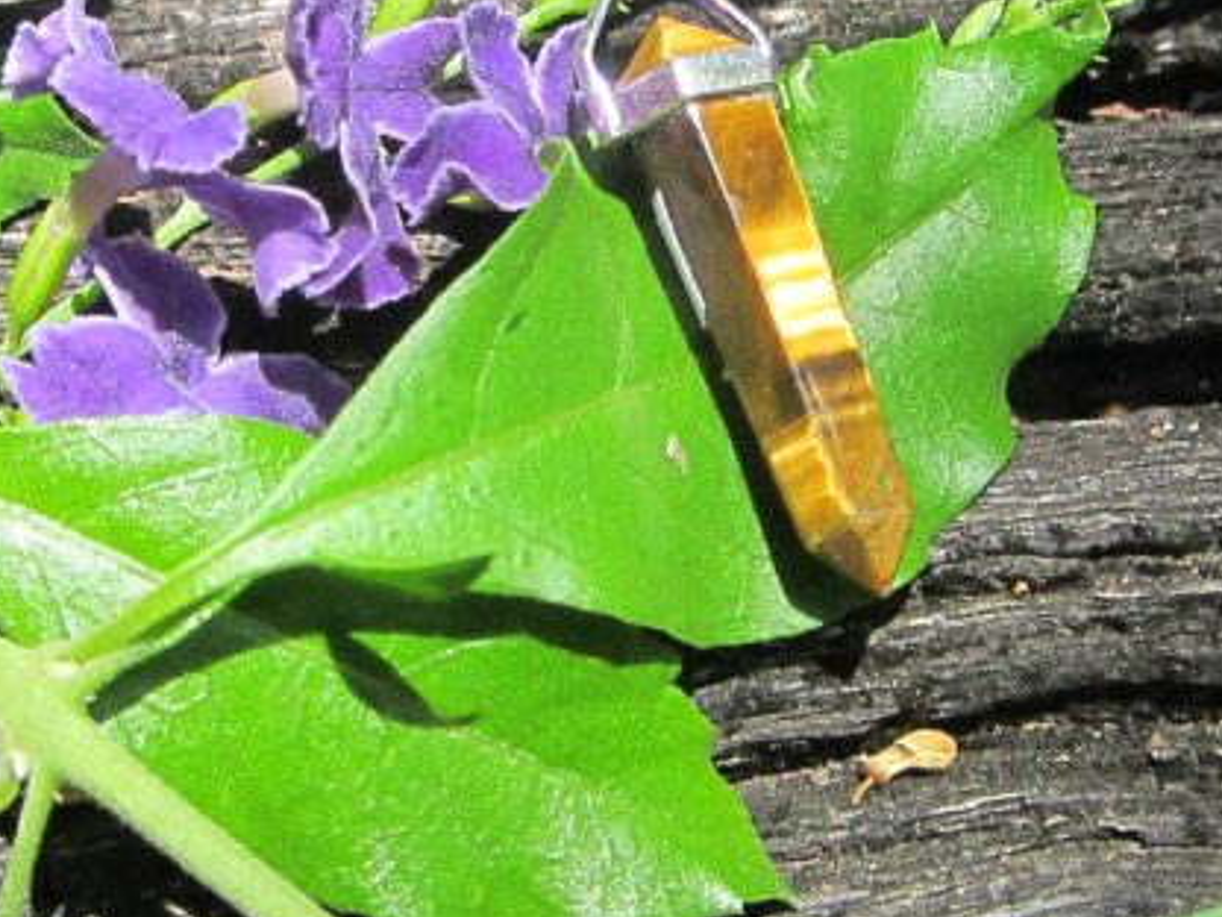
How long is the green leaf at (630, 401) at its longest point, in millimetres? Leave out the unit.
=> 55
I need the width of the green leaf at (630, 401). I need it in millimetres. Leave out the unit.
=> 28
Along the viewing direction, how far away is the green leaf at (630, 401), in millimetres? Leave out the unit.
=> 159
